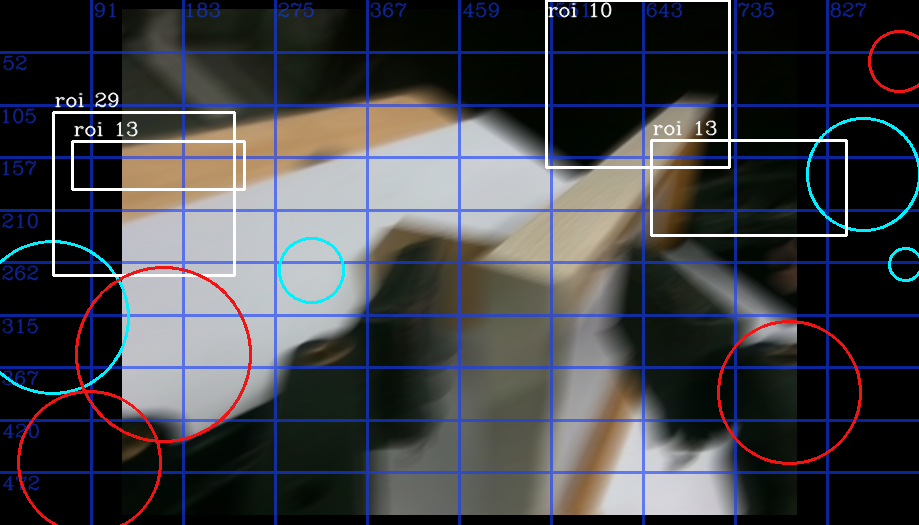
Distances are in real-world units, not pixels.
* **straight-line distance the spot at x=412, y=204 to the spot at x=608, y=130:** 0.790 m
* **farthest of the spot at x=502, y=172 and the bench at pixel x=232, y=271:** the spot at x=502, y=172
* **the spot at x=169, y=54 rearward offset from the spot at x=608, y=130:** 0.517 m
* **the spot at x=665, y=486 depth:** 0.288 m
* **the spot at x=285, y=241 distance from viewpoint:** 0.330 m
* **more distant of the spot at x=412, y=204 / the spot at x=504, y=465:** the spot at x=412, y=204
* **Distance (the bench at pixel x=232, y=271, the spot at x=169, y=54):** 1.660 m
